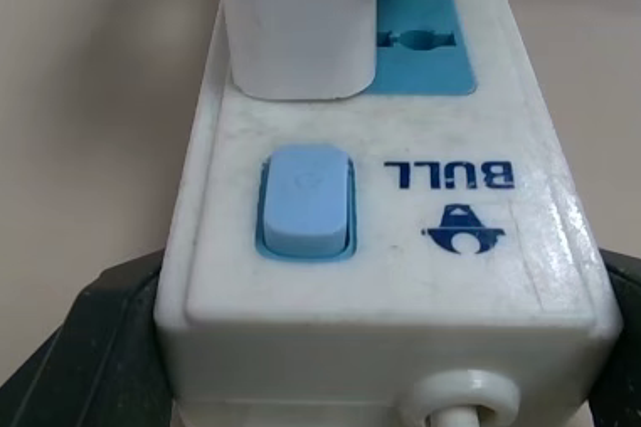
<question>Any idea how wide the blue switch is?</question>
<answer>I'd estimate 13 millimetres.</answer>
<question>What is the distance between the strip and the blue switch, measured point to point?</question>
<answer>roughly 11 millimetres</answer>
